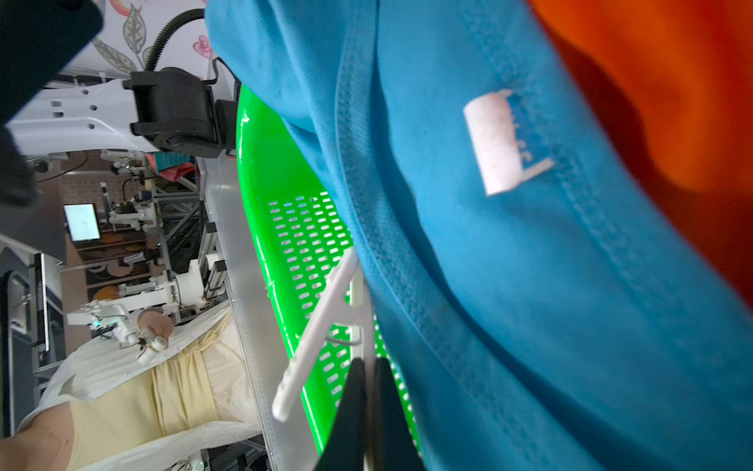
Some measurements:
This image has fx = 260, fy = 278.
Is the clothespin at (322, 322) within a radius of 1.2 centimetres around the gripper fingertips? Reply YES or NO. NO
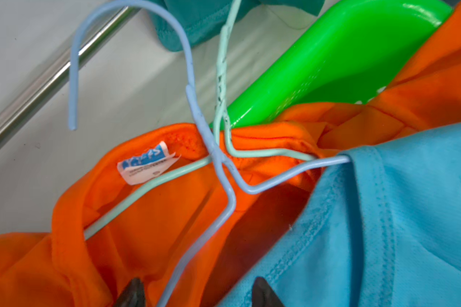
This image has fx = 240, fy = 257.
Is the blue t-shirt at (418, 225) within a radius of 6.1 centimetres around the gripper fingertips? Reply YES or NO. NO
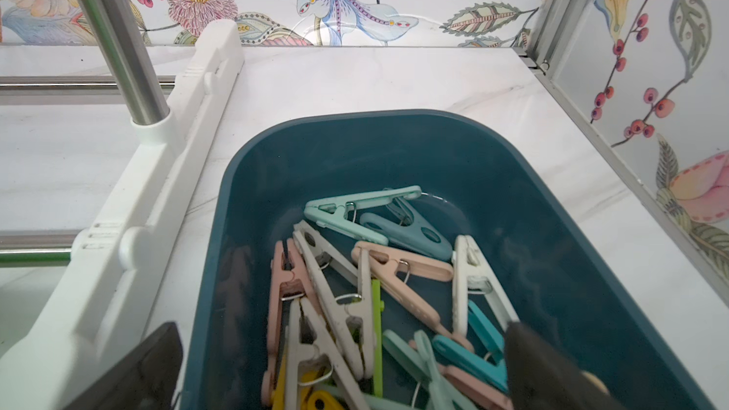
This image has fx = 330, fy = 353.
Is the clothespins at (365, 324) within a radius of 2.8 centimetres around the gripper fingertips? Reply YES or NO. NO
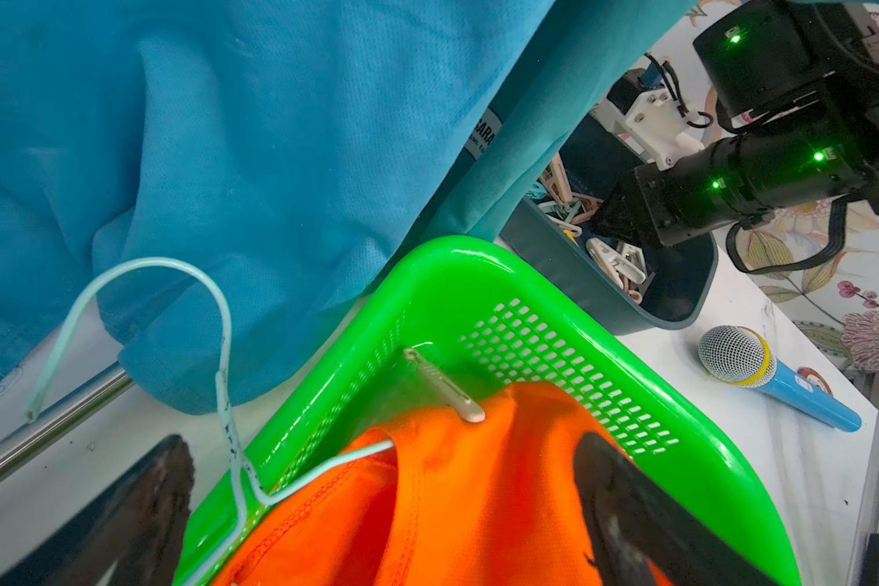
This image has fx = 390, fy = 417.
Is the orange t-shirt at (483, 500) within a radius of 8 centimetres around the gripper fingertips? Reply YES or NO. NO
